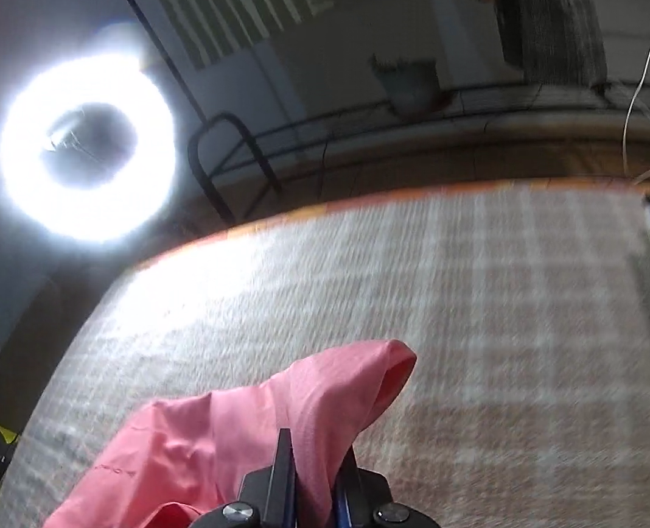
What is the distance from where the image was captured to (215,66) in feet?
4.23

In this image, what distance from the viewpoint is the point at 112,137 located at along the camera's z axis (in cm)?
44.9

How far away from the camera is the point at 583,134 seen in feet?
3.15

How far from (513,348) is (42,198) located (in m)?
0.60

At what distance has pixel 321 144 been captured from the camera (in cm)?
92.9

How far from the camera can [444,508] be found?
158mm

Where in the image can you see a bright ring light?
(89, 147)

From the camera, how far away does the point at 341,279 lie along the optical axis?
1.108 ft

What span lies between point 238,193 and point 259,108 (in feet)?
1.17

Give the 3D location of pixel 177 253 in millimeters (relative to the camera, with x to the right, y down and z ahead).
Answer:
(-228, -23, 555)

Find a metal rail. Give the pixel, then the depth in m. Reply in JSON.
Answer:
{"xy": [487, 87], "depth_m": 0.861}

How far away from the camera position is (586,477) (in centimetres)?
13.8

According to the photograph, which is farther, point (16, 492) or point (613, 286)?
point (16, 492)

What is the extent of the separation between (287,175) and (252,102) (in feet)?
1.12

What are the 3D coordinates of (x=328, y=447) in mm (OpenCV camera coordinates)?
(1, 44, 83)

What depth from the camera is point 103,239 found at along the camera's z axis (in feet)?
1.71

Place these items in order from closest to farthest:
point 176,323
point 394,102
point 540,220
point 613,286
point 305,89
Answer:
point 613,286 < point 540,220 < point 176,323 < point 394,102 < point 305,89

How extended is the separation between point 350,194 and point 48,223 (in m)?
0.83

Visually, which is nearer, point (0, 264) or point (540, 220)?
point (540, 220)
